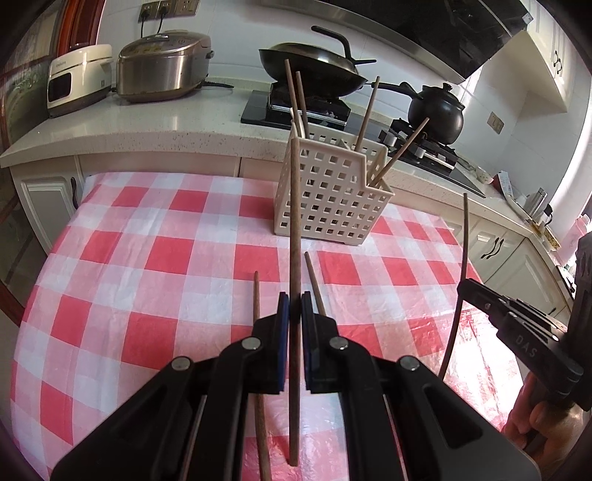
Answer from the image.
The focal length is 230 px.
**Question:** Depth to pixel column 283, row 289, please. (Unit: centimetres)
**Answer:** around 26.6 centimetres

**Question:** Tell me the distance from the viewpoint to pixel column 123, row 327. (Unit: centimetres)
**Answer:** around 17.5 centimetres

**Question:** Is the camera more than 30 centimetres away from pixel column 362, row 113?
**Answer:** yes

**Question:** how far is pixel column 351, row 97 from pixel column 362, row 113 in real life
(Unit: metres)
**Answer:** around 0.089 metres

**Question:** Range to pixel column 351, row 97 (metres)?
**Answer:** around 0.814 metres

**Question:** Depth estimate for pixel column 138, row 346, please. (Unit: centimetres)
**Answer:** around 16.9 centimetres

